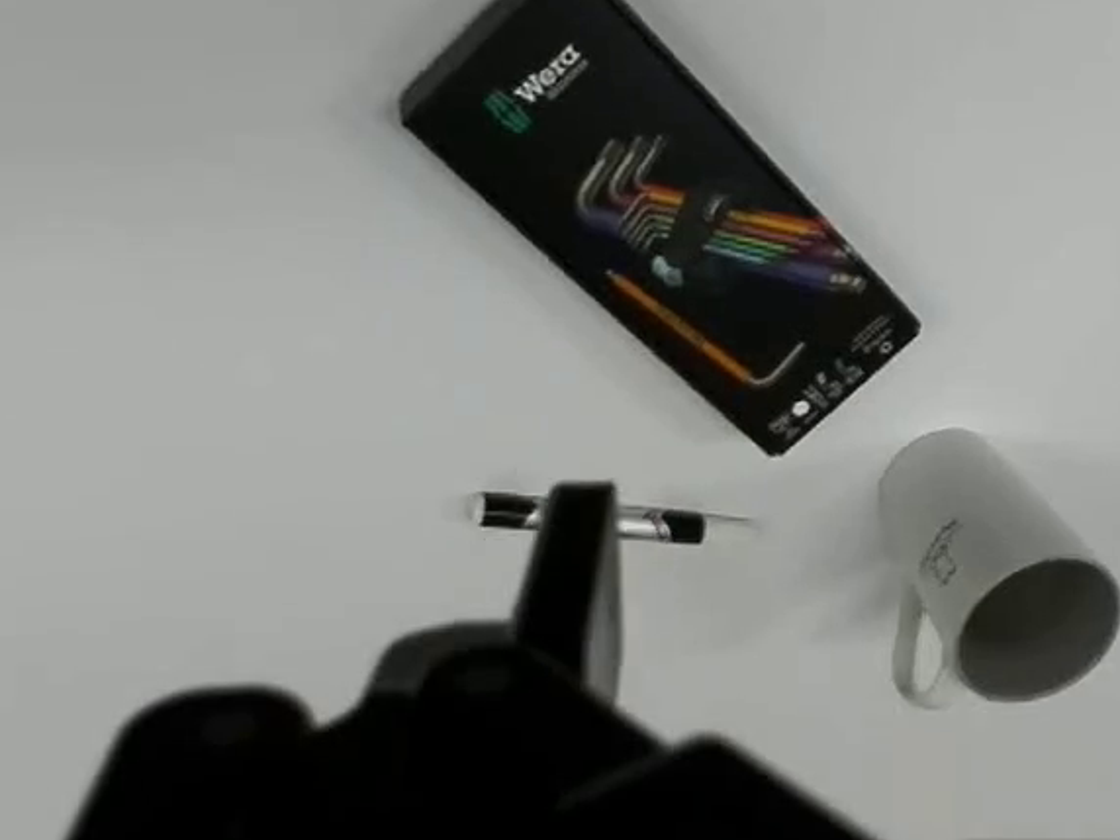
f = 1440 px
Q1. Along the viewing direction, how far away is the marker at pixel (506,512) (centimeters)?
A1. About 69.8 centimeters

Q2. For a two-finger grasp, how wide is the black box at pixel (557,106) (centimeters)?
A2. About 9.5 centimeters

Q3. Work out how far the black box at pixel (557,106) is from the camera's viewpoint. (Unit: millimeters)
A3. About 583 millimeters

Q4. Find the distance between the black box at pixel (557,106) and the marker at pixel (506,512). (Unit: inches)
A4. About 8.4 inches

